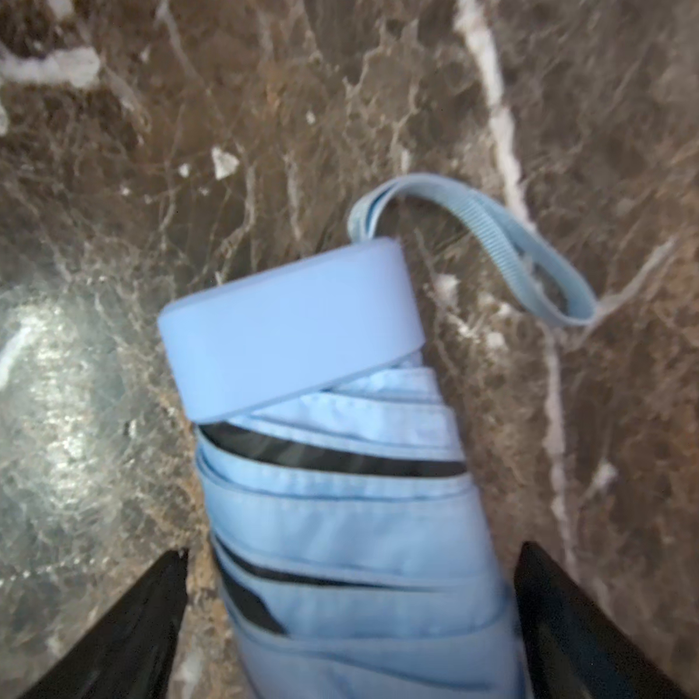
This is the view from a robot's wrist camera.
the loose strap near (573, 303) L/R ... right
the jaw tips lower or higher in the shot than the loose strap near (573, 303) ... lower
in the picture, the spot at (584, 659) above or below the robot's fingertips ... below
